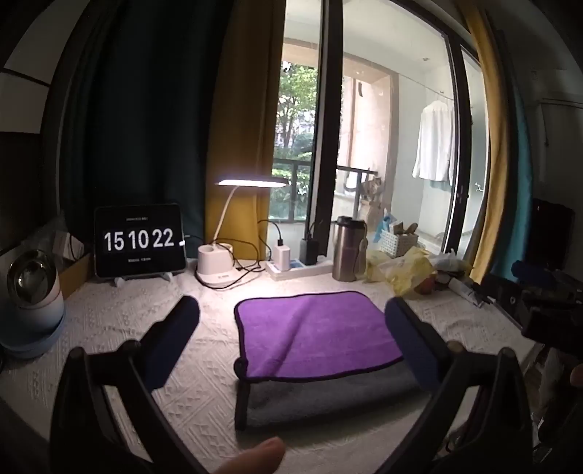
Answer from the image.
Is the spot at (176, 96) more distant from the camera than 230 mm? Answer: Yes
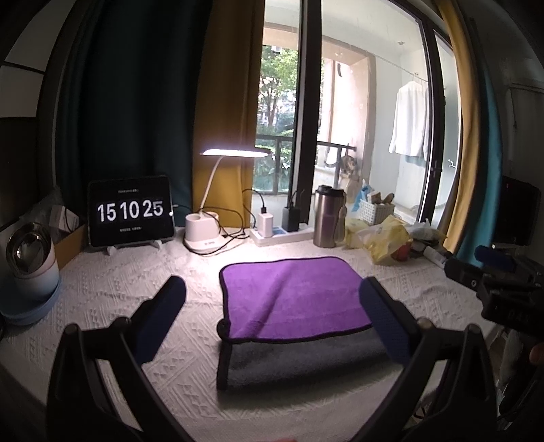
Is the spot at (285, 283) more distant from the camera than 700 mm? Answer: No
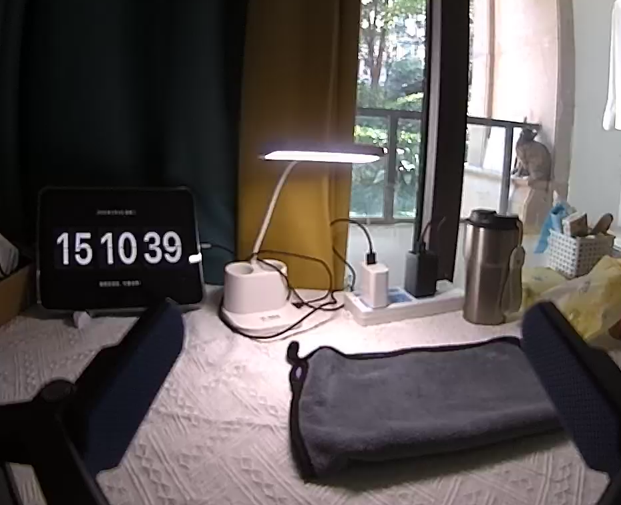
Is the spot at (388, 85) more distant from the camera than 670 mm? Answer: Yes
